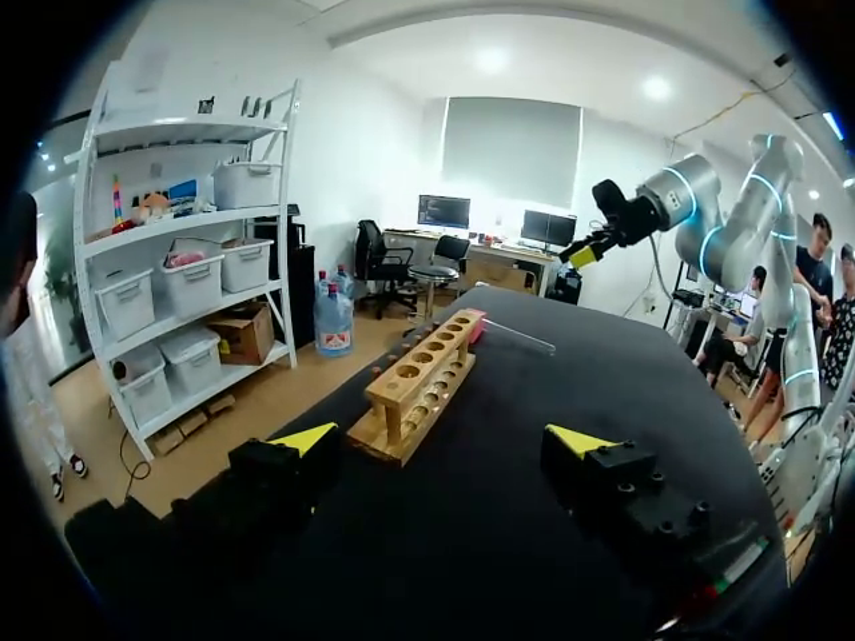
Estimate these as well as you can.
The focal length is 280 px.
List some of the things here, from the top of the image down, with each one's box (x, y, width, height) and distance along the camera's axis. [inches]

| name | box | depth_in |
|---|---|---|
| white plastic storage bin | [212, 162, 70, 48] | 37.5 |
| computer monitor | [418, 195, 52, 35] | 112.8 |
| computer monitor | [521, 210, 55, 37] | 99.1 |
| black office chair | [355, 219, 62, 100] | 94.0 |
| white desk | [383, 230, 175, 68] | 116.6 |
| white plastic storage bin | [222, 239, 51, 53] | 44.4 |
| round stool | [407, 264, 53, 58] | 72.0 |
| blue water jug | [314, 283, 39, 74] | 66.9 |
| cardboard box | [206, 302, 68, 63] | 47.7 |
| wooden test tube rack | [347, 308, 137, 158] | 9.6 |

